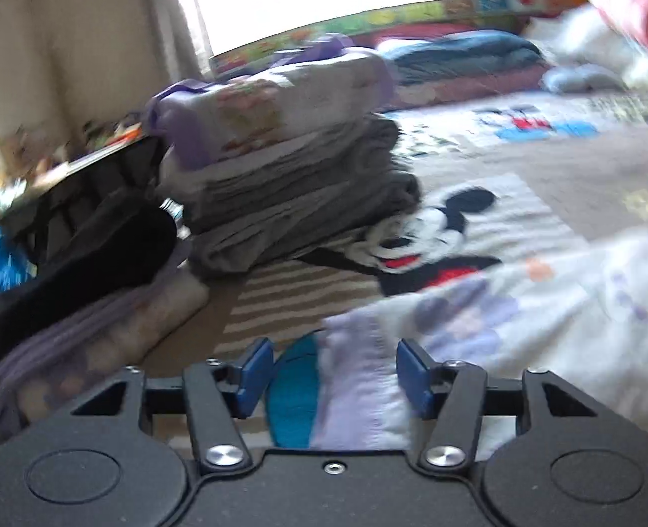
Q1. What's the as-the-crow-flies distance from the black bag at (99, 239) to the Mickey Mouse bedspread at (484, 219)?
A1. approx. 13.4 in

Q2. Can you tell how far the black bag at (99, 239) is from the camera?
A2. approx. 10.8 in

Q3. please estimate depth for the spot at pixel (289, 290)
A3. approx. 12.5 in

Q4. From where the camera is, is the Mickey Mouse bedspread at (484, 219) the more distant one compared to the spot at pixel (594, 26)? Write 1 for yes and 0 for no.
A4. 0

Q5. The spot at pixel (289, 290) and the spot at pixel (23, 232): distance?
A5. approx. 44.8 in

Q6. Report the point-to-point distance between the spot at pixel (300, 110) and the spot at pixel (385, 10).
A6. approx. 55.9 in

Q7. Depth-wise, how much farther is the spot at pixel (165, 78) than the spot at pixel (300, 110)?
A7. approx. 43.9 in

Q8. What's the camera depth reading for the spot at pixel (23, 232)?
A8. approx. 36.2 in

